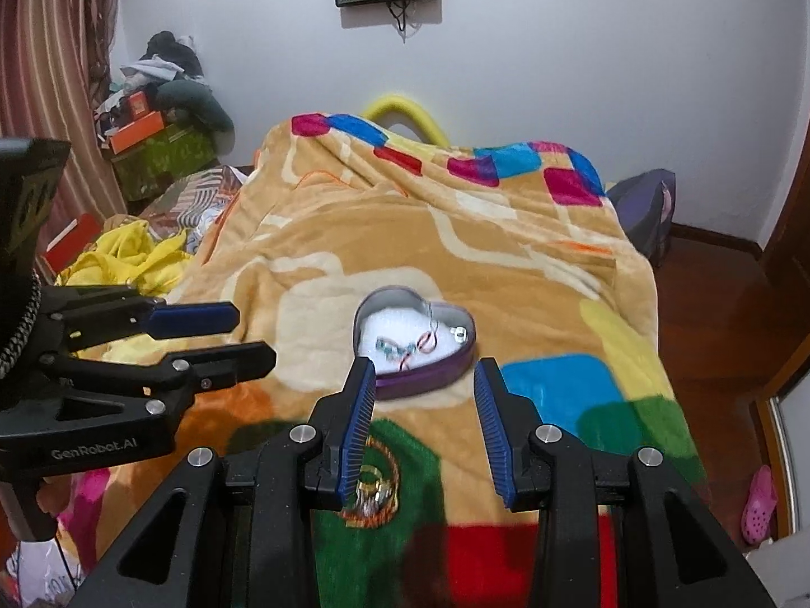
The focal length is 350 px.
Q1. what depth is the purple heart-shaped tin at
Measure in m.
A1. 0.257 metres

Q2. Does the width of the purple heart-shaped tin exceed 0.059 metres?
A2. yes

Q3. How far away from the viewer does the patterned blanket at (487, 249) sit? Measure in m.
A3. 0.383 metres

